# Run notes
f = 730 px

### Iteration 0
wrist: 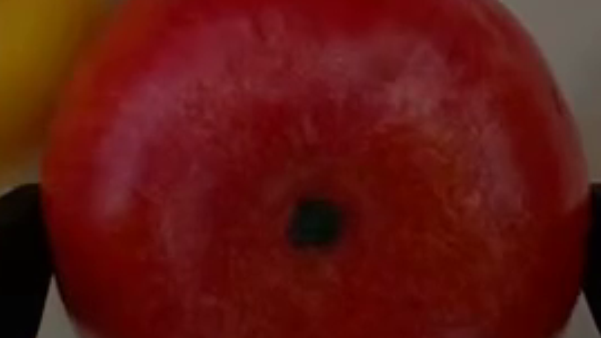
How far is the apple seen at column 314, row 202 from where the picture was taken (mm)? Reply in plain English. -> The apple seen at column 314, row 202 is at a depth of 82 mm.
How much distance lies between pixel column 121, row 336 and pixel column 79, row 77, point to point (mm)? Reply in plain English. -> A string stretched from pixel column 121, row 336 to pixel column 79, row 77 would measure 32 mm.

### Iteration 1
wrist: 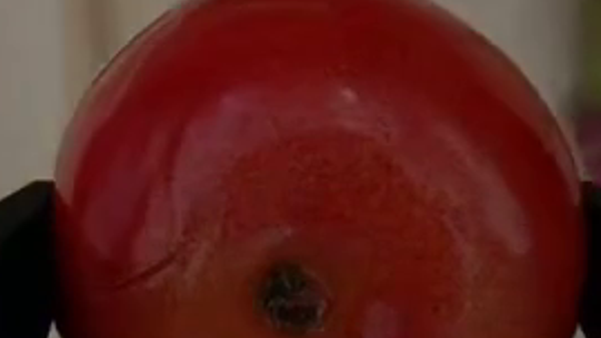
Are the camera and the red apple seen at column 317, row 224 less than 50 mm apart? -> no
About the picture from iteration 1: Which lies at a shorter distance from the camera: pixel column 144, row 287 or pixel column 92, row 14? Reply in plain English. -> Of pixel column 144, row 287 and pixel column 92, row 14, the lower depth value goes to pixel column 144, row 287.
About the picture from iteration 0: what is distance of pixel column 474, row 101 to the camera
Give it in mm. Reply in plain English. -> The photo places pixel column 474, row 101 at a depth of 82 mm.
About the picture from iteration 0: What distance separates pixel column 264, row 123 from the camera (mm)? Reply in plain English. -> From where the picture was taken, pixel column 264, row 123 is about 79 mm away.
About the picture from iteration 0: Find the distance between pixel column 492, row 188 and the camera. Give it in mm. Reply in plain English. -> Measured from the camera, pixel column 492, row 188 is 83 mm away.
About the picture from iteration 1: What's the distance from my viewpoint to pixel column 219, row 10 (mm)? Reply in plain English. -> The camera's distance to pixel column 219, row 10 comes out to 101 mm.
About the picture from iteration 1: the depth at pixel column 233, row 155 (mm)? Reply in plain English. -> The distance from the camera to pixel column 233, row 155 is 94 mm.
